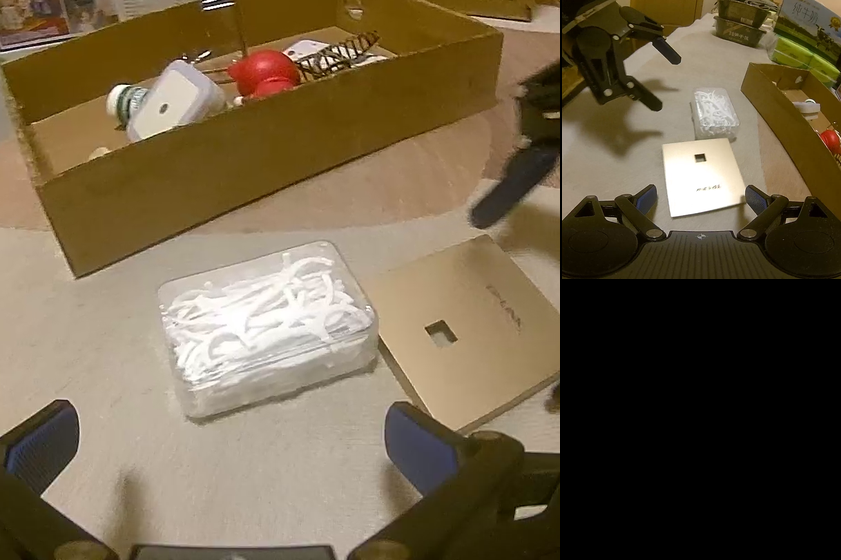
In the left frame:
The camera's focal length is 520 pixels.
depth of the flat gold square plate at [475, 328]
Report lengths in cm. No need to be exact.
Close to 21 centimetres.

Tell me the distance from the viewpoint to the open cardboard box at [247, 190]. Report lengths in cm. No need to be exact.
Depth: 28 centimetres.

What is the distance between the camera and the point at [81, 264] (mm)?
Roughly 253 millimetres.

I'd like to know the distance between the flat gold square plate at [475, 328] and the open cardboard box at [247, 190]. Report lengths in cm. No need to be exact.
They're about 14 centimetres apart.

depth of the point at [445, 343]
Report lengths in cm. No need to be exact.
21 centimetres, roughly.

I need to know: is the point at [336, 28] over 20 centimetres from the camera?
Yes

